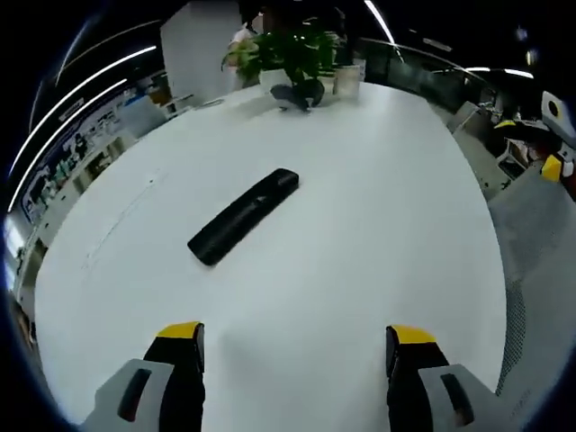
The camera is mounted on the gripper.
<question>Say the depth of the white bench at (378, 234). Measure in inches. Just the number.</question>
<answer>7.5</answer>
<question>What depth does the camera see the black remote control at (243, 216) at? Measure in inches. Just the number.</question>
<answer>7.8</answer>
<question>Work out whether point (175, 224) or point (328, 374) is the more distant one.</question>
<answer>point (175, 224)</answer>
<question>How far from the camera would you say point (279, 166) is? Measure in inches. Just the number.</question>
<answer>10.9</answer>
